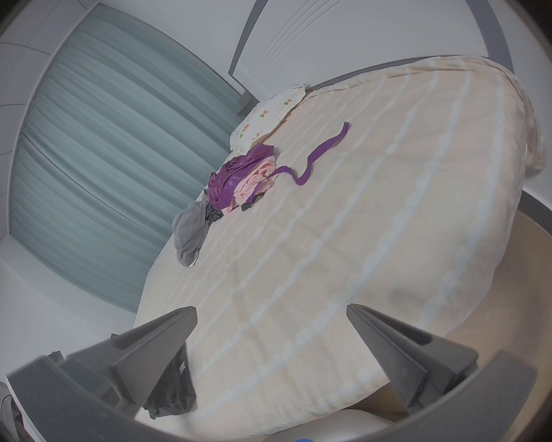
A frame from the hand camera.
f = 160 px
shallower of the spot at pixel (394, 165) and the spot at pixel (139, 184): the spot at pixel (394, 165)
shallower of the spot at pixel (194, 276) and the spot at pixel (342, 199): the spot at pixel (342, 199)
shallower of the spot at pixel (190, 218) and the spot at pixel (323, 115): the spot at pixel (323, 115)
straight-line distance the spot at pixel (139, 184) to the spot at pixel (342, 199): 185.7cm
